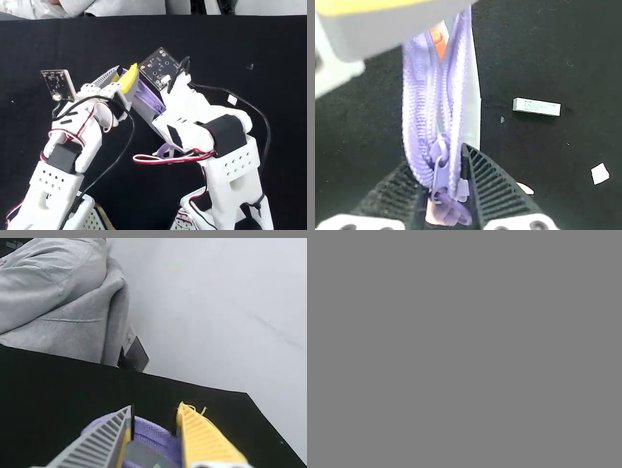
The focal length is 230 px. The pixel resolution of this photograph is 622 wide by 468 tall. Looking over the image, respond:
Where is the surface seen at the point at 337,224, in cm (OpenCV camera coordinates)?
(-4.2, 3.5, 7.4)

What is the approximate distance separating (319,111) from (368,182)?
104 millimetres

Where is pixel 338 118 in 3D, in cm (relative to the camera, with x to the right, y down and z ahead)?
(-15.7, 0.4, 27.9)

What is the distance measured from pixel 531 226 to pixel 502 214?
0.035 ft

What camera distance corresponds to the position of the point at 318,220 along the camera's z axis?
26.7 cm

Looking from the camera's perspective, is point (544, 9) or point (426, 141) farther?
point (544, 9)

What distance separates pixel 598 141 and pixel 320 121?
35.3 cm

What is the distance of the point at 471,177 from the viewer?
4.07 inches

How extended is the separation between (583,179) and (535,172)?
0.066m

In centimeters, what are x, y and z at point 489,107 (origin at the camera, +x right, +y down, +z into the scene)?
(2.8, -0.9, 30.3)

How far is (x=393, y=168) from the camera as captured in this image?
11.08 inches

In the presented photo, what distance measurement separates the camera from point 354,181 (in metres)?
0.275

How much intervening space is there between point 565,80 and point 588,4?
11.6 centimetres

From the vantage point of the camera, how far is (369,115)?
28.4 cm

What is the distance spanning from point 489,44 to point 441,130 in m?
0.221

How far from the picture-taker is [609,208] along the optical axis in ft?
1.022

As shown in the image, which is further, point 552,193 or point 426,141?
point 552,193

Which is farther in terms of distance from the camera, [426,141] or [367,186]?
[367,186]

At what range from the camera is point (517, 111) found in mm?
307

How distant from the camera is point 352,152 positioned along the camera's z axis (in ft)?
0.911

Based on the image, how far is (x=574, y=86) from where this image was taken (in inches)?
12.58
